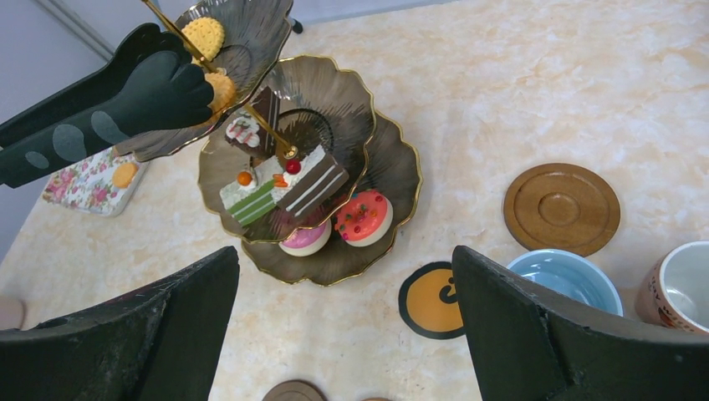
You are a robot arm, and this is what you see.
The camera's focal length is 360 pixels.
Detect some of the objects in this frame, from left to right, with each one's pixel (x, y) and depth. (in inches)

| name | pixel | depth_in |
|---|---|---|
| floral tray | [85, 185] | 26.0 |
| round yellow cookie | [123, 175] | 24.7 |
| black tongs | [150, 82] | 7.7 |
| round yellow cookie | [207, 34] | 11.7 |
| layered cake slice | [243, 132] | 14.1 |
| layered cake slice | [248, 198] | 13.1 |
| pink round cake | [303, 241] | 16.6 |
| layered cake slice | [306, 183] | 12.4 |
| pink round cake | [366, 218] | 15.9 |
| orange black round coaster | [427, 300] | 15.4 |
| brown wooden coaster | [563, 206] | 15.1 |
| blue bowl | [569, 274] | 12.5 |
| white patterned mug | [674, 293] | 12.4 |

